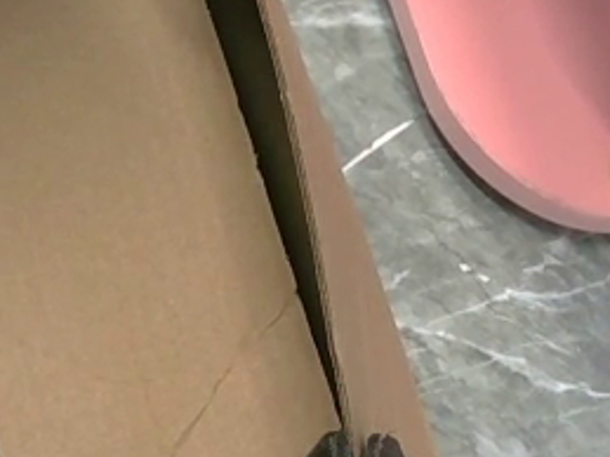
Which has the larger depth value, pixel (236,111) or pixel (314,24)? Pixel (314,24)
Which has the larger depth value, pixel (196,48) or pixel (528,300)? Pixel (528,300)
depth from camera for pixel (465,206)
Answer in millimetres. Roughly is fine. 437 millimetres
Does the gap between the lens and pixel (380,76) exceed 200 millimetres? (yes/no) Yes
